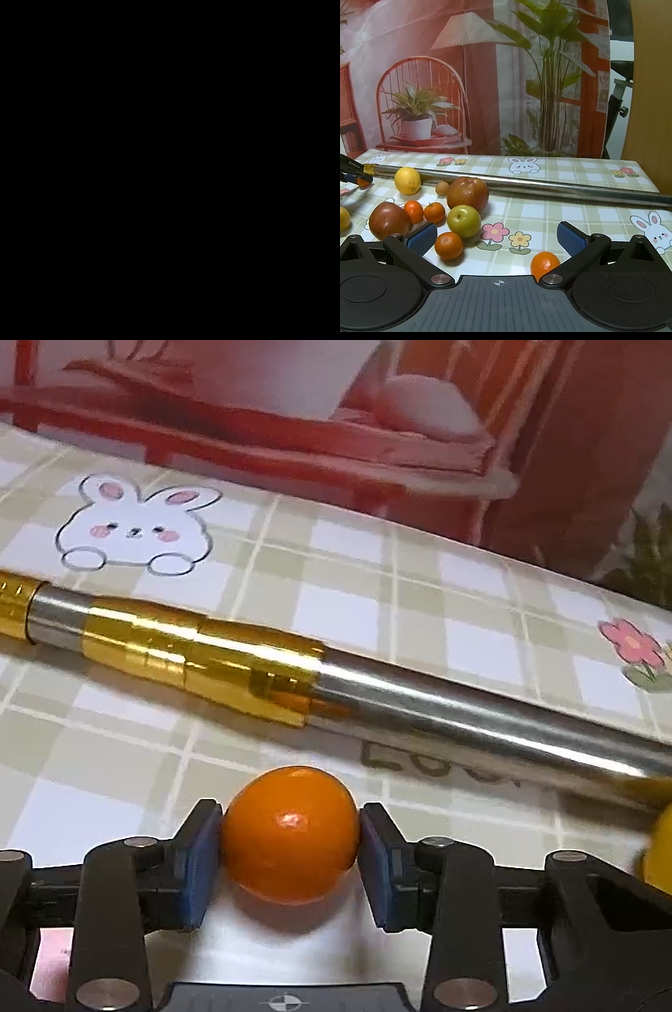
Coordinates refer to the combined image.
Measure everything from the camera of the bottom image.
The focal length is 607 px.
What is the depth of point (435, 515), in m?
0.493
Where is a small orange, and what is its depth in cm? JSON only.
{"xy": [291, 833], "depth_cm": 13.1}
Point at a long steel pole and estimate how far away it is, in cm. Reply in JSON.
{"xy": [462, 707], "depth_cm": 19.5}
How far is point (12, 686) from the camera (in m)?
0.194
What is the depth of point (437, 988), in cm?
6.1
